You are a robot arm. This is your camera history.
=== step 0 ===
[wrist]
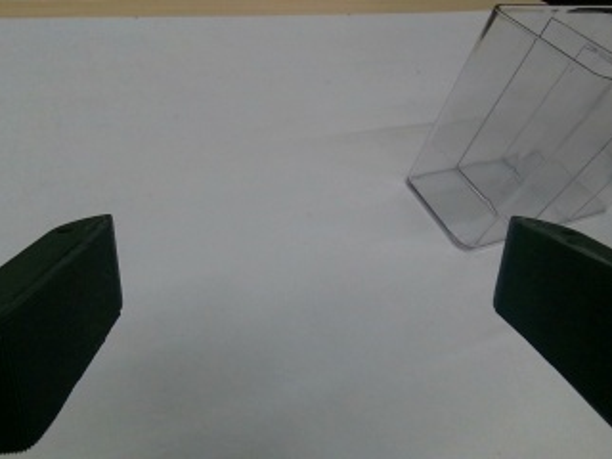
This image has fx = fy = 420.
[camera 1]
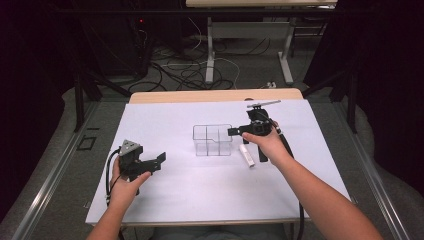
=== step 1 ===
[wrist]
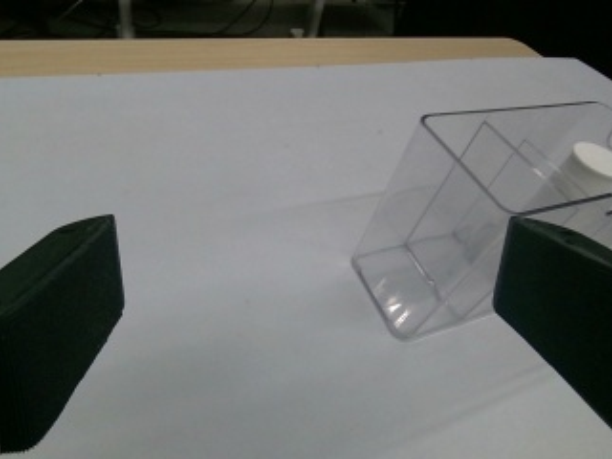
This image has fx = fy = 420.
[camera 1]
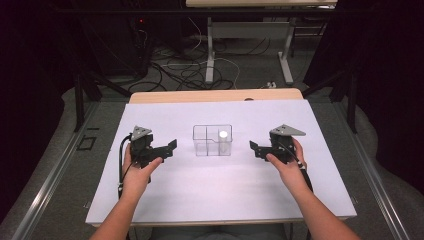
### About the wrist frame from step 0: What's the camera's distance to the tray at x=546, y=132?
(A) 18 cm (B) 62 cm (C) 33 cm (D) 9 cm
(A) 18 cm

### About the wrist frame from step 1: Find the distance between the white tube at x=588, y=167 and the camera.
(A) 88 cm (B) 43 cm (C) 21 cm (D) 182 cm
(C) 21 cm

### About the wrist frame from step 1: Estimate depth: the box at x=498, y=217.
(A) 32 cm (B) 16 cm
(B) 16 cm

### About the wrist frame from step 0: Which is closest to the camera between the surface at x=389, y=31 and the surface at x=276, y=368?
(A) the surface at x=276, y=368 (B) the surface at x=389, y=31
(A) the surface at x=276, y=368

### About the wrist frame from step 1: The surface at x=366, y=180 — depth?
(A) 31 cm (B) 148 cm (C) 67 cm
(A) 31 cm

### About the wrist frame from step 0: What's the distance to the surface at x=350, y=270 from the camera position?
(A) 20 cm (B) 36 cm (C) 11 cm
(A) 20 cm

